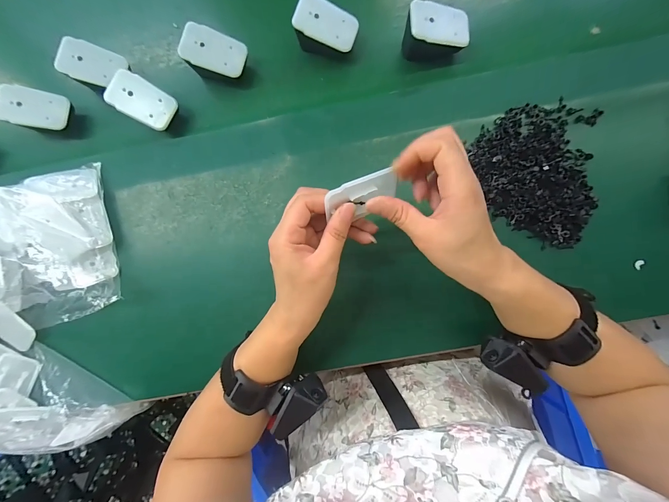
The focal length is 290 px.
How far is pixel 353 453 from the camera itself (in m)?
0.23

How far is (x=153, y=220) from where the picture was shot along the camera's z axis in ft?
1.09

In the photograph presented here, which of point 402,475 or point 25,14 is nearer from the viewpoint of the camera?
point 402,475

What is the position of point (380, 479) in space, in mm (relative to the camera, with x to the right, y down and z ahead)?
(35, 172, 214)

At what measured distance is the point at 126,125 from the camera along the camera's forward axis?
1.164 feet

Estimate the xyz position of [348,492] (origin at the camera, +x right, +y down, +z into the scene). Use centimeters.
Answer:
(1.1, 18.0, 21.2)

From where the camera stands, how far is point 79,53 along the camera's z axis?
319 millimetres

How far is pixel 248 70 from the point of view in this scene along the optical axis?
348 mm

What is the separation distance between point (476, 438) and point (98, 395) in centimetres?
38.4

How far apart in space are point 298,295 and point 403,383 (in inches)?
7.78

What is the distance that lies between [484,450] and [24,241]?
0.45 metres

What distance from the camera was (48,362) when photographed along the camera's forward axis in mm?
318

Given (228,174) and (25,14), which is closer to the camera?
(228,174)

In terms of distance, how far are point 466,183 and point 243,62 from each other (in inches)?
11.38

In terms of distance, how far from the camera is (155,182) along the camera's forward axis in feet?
1.10

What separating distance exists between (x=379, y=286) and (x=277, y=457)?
393 millimetres

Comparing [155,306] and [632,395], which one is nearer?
[632,395]

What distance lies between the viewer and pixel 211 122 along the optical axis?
1.185 ft

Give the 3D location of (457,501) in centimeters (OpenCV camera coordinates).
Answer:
(8.5, 17.3, 19.7)

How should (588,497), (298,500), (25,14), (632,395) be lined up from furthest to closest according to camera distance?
(25,14)
(632,395)
(298,500)
(588,497)

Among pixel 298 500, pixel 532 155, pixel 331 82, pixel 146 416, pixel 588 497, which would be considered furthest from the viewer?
pixel 146 416

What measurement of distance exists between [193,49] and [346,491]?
1.451 feet

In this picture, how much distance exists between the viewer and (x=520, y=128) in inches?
12.34
